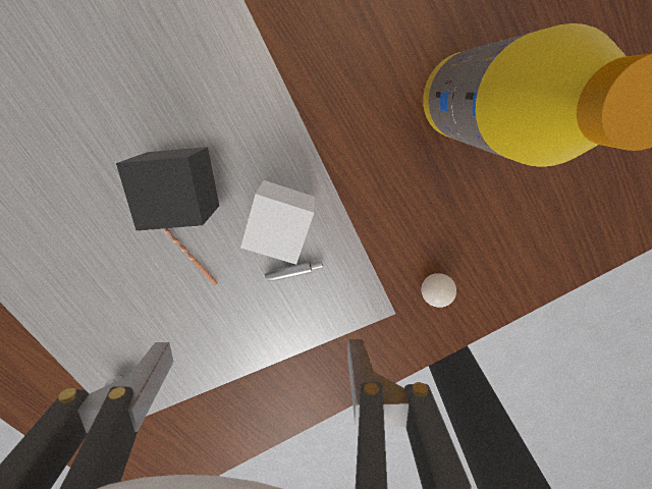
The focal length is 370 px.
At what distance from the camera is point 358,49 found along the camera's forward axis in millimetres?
260

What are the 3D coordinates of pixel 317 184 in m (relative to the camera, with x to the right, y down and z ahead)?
(-0.007, -0.048, 0.297)

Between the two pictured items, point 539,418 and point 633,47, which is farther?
point 539,418

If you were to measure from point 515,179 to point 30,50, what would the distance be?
0.371m

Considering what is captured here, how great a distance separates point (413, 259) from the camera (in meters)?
0.324

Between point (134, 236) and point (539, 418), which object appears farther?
point (539, 418)

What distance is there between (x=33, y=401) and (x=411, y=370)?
0.388 m

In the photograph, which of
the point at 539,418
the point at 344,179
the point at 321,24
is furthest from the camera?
the point at 539,418

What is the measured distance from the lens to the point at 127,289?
0.330 m

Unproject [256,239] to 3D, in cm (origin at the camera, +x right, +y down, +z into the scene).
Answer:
(-5.1, -0.3, 26.8)

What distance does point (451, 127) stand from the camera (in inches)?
9.09

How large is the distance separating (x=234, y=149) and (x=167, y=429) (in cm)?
31.1

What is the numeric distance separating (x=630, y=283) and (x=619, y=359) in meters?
0.342

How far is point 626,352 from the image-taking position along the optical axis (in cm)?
143.0

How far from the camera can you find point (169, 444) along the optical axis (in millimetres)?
406

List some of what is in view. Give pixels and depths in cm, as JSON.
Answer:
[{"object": "block", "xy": [278, 222], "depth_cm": 26.3}, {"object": "ball", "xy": [438, 289], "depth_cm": 30.6}, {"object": "plug", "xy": [292, 270], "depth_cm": 31.5}, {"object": "bottle", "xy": [544, 96], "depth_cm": 14.6}]

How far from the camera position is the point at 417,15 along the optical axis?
0.253m

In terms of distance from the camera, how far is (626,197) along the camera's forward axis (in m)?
0.306
